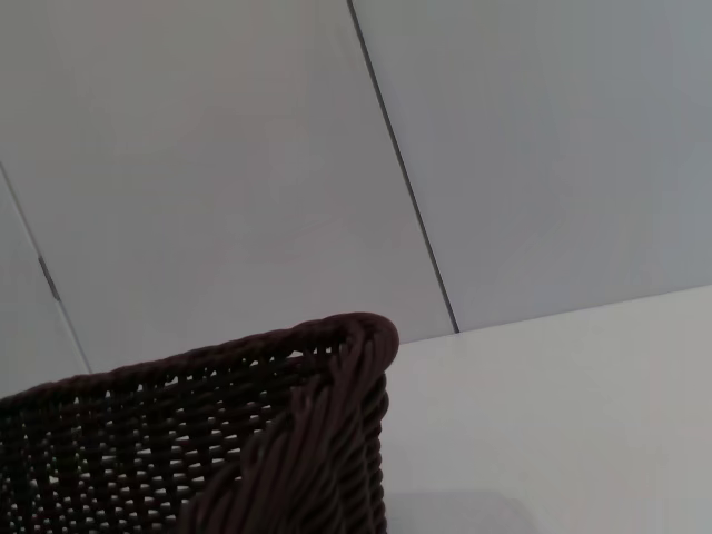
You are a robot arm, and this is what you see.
Q1. what is distance of the point at x=240, y=260 to the camera
A1. 61.2 cm

Q2. How far into the scene is the point at x=606, y=419, counting from the camera?
A2. 38.0 cm

Q3. What's the distance to the point at x=607, y=391 from the camera position?
A3. 40.8 cm

Q4. Which of the point at x=350, y=95 and the point at x=670, y=486 is at the greater distance from the camera?
A4. the point at x=350, y=95

Q5. Give the 3D distance separating the point at x=607, y=391 and the point at x=27, y=309.
A5. 59.2 cm

Q6. Any idea how far the point at x=606, y=419 is from the point at x=240, y=260?
A6. 35.1 cm

